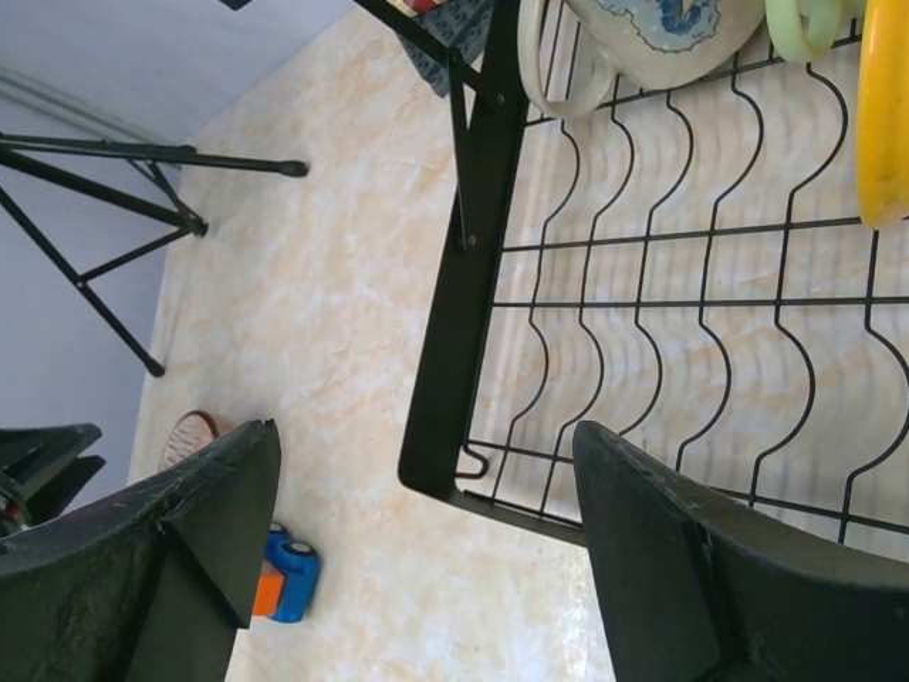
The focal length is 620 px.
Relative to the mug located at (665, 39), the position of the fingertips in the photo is lower.
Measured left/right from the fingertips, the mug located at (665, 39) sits 12.0 centimeters to the right.
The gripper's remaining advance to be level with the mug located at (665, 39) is 23.6 centimeters.
